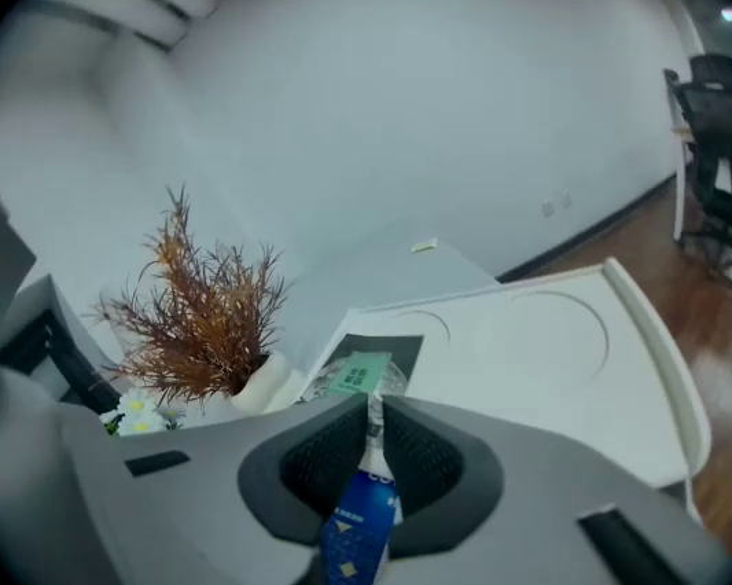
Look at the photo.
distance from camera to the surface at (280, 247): 42.1 in
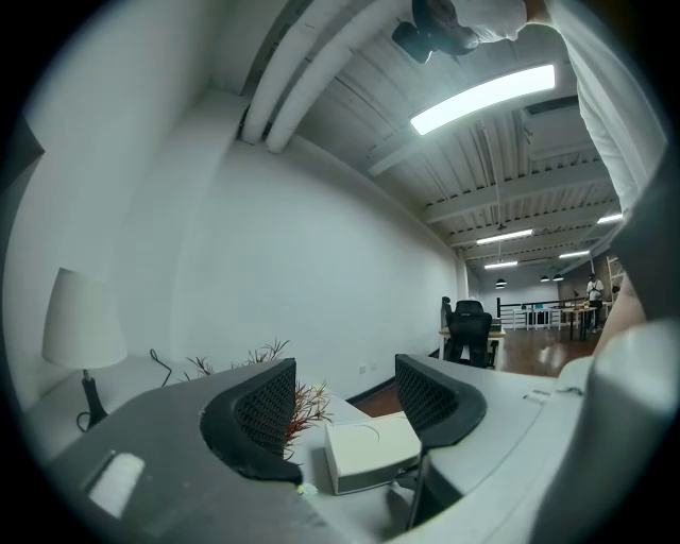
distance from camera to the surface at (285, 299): 44.9 in
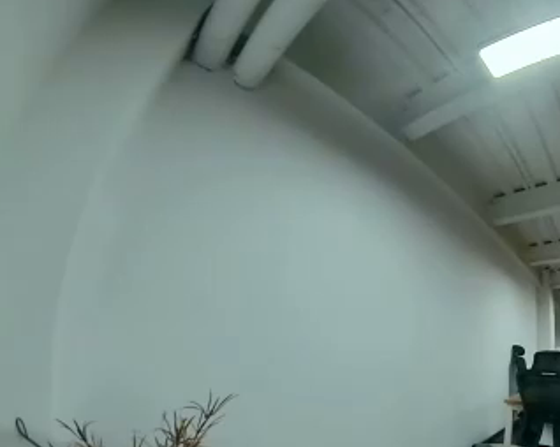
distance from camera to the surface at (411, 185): 73.9 in
